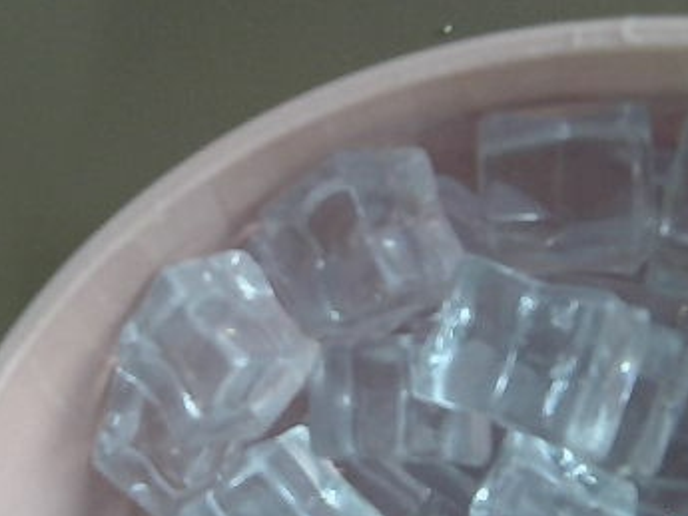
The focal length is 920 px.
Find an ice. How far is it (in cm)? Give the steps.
Pixel: (563, 172)
Edge pixels: (479, 193), (652, 187)
Size in pixels = sqrt((652 - 479)^2 + (193 - 187)^2) = 173 px
True size: about 2.4 cm
Distance = focal length * true size / size in pixels = 920 * 2.4 / 173 = 12.8 cm
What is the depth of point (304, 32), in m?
0.210
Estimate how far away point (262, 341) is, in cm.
14.1
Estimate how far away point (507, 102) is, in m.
0.129
